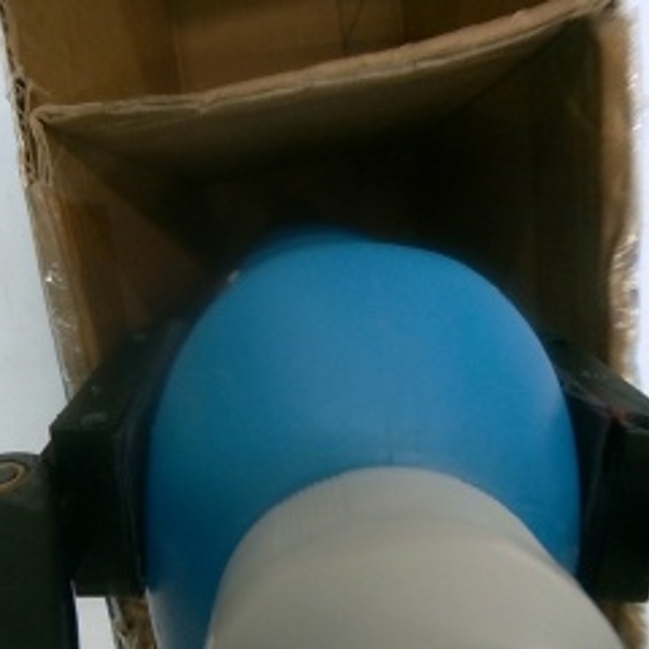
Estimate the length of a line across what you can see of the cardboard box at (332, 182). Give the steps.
Real size ≈ 9.9 cm
Edge pixels: (29, 193), (629, 172)
Size in pixels = √((629 − 29)² + (193 − 172)²) = 600 px
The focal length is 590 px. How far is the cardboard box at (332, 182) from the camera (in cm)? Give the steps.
Depth = focal length × real size / size in pixels = 590 × 9.9 / 600 = 9.7 cm
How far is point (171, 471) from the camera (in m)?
0.074
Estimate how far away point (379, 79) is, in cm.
10.0
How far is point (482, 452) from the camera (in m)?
0.069
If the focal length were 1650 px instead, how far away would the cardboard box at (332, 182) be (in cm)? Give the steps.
Depth = focal length × real size / size in pixels = 1650 × 9.9 / 600 = 27.2 cm
